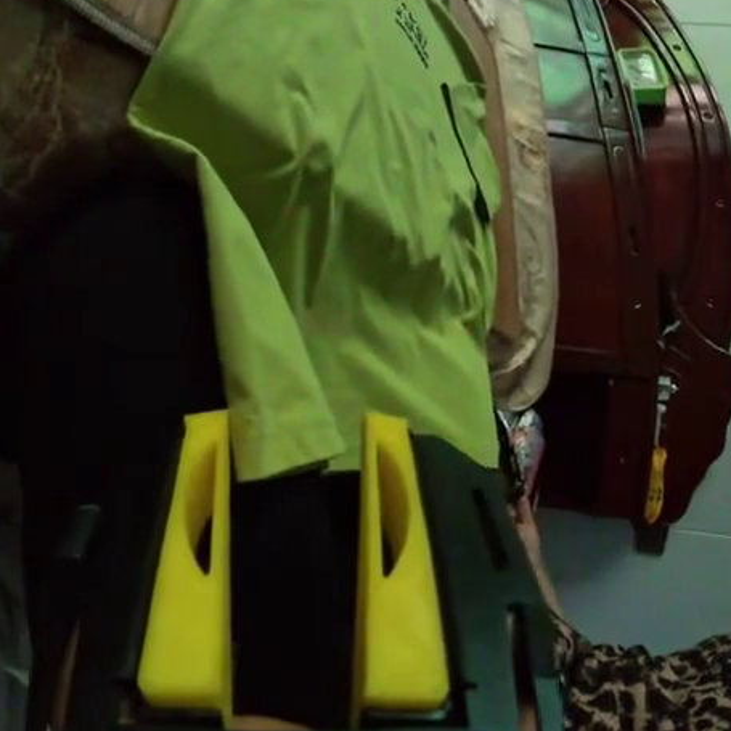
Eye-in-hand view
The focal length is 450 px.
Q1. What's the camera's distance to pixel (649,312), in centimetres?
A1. 122.4cm

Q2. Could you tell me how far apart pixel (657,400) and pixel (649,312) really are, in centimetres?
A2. 26.3cm

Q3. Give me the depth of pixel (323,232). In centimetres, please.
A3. 37.0cm

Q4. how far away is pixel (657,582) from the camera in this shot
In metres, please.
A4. 1.328m

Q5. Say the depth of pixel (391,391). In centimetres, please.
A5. 48.0cm

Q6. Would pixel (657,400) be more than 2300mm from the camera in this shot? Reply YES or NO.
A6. NO

